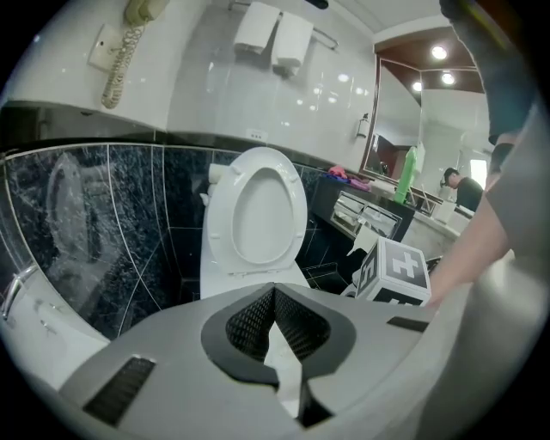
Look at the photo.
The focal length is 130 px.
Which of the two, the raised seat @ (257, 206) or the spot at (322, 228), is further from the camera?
The spot at (322, 228) is deeper.
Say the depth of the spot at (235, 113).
Around 18.1 inches.
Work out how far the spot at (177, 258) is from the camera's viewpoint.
Maybe 26.3 inches.
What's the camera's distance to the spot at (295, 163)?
I'd estimate 25.6 inches.
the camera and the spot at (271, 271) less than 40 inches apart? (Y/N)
Y
